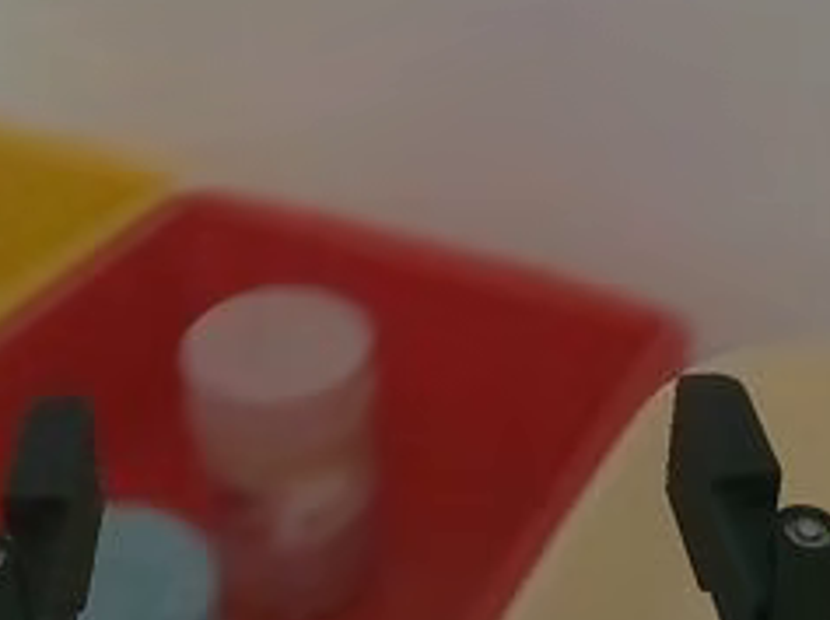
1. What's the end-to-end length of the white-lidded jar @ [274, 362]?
87mm
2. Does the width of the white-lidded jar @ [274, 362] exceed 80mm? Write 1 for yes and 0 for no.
0
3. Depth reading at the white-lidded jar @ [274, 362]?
358mm
